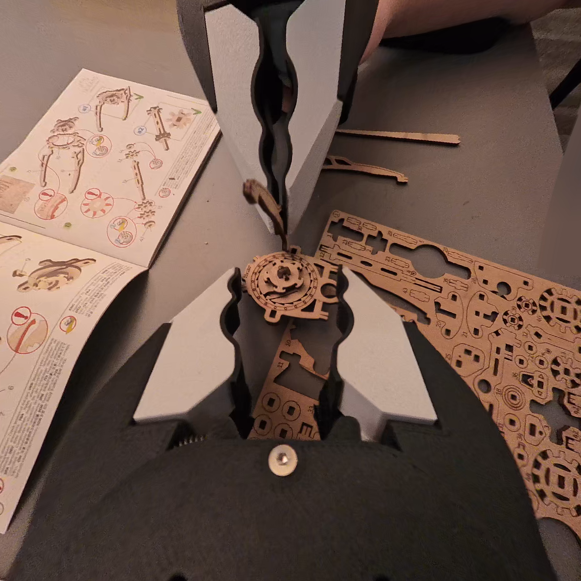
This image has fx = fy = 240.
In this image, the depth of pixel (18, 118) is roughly 0.198 m.
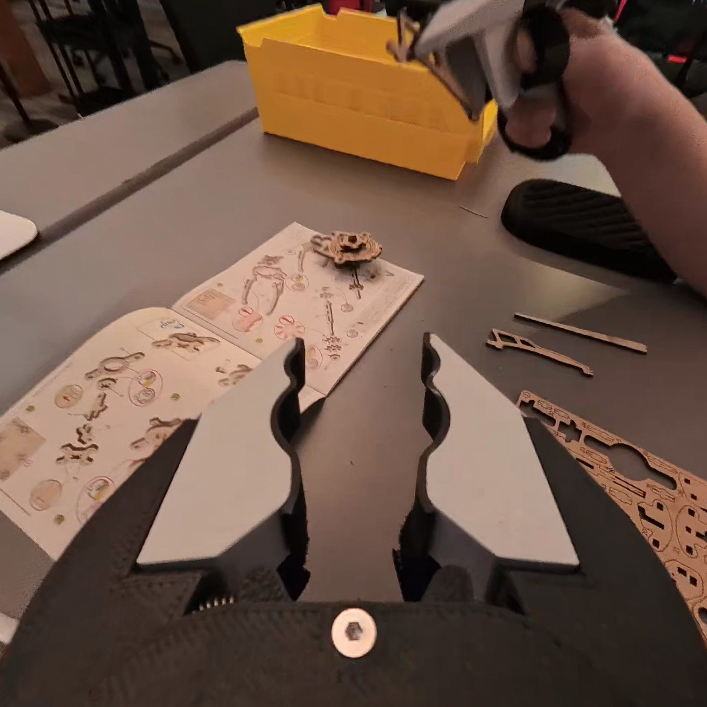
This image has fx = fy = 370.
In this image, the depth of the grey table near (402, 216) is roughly 0.402 m.
